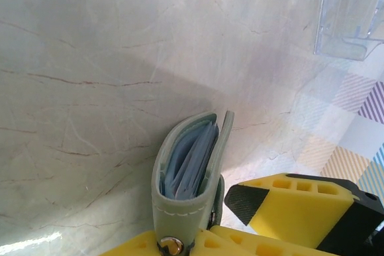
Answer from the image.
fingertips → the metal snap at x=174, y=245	0.7 inches
